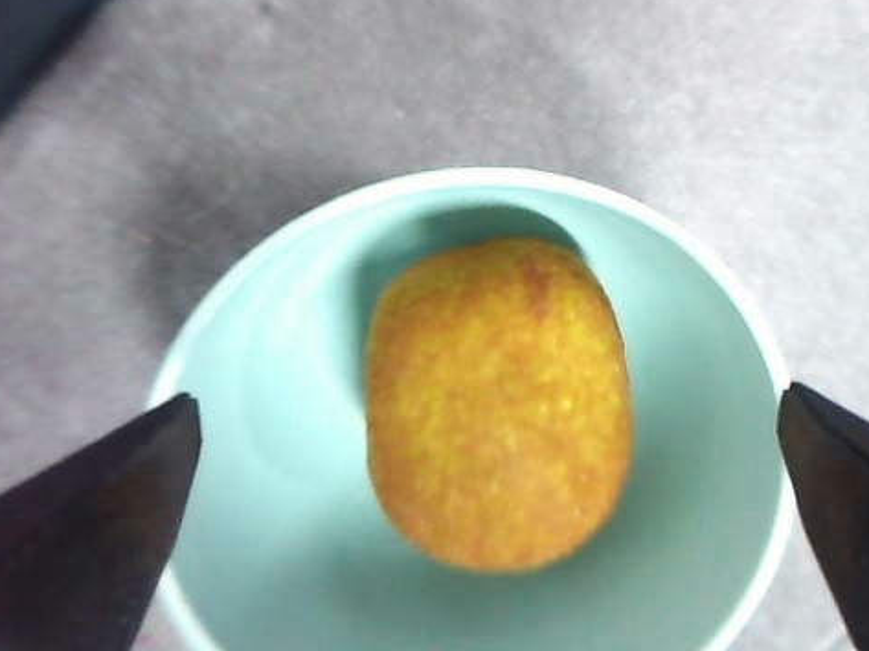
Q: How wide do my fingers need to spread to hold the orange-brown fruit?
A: Best guess: 0.055 m.
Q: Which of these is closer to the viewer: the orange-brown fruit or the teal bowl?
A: The orange-brown fruit, I think.
